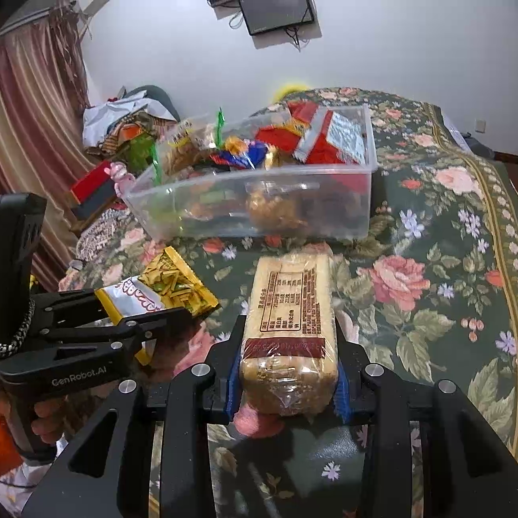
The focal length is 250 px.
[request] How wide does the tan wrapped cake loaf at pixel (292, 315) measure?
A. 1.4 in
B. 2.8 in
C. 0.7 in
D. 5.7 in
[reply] A.
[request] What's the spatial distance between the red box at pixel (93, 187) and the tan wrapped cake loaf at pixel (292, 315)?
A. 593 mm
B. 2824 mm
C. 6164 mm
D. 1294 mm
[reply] D.
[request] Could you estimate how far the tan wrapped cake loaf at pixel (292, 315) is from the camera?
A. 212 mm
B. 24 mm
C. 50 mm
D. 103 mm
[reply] D.
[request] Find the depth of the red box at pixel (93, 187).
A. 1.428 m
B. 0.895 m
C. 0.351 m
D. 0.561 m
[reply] B.
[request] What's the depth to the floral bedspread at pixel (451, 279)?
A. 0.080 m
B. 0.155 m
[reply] B.
